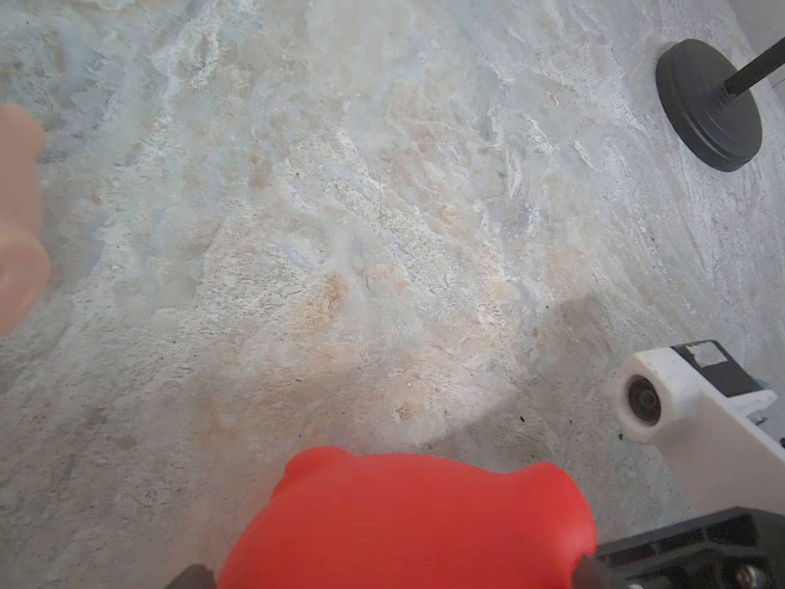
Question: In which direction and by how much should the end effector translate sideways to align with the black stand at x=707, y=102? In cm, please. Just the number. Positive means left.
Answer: -26.0

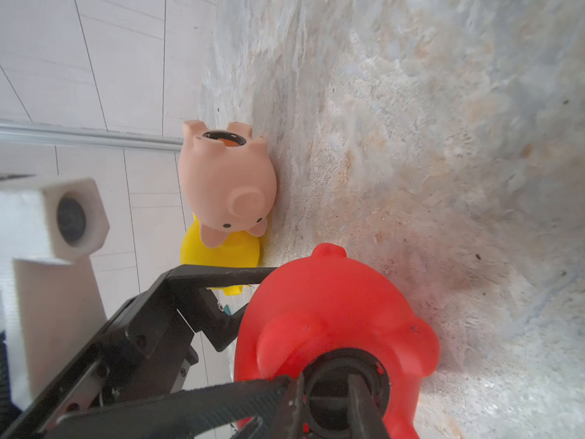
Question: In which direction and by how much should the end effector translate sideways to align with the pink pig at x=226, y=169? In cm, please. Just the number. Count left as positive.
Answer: +10.0

